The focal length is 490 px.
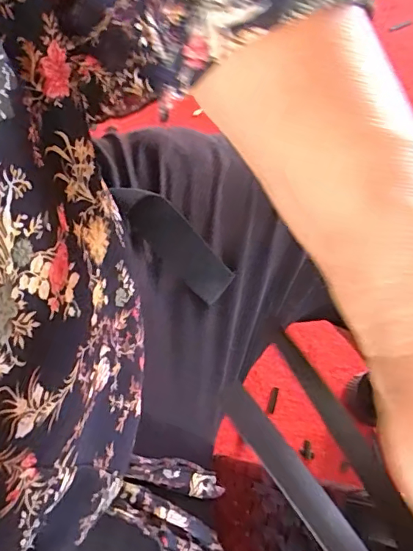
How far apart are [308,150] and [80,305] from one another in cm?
12.0

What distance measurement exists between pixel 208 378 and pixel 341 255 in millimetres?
247

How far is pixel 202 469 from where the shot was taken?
0.362 metres

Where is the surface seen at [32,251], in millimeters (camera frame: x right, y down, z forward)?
(-65, -9, 179)

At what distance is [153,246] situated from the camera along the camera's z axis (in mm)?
350

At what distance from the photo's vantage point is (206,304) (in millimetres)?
372

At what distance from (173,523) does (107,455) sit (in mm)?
103

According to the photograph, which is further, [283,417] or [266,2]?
[283,417]

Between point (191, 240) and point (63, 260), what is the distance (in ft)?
0.545

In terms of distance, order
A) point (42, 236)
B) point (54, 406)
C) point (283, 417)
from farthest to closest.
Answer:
1. point (283, 417)
2. point (54, 406)
3. point (42, 236)

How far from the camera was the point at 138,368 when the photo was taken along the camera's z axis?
0.267 metres

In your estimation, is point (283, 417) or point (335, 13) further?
point (283, 417)

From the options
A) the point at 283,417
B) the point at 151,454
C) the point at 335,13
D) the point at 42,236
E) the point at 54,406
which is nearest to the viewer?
the point at 335,13

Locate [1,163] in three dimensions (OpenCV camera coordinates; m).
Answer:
(-0.070, -0.038, 0.159)

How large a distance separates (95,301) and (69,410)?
49 mm

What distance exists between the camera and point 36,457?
205mm

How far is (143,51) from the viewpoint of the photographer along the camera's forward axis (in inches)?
8.85

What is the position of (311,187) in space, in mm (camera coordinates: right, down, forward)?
(32, -27, 151)

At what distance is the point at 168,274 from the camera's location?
35.9cm

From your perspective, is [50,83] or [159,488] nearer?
[50,83]

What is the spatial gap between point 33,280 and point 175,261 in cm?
18.2

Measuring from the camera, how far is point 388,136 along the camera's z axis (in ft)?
0.459

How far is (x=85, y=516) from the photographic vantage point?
0.850 ft
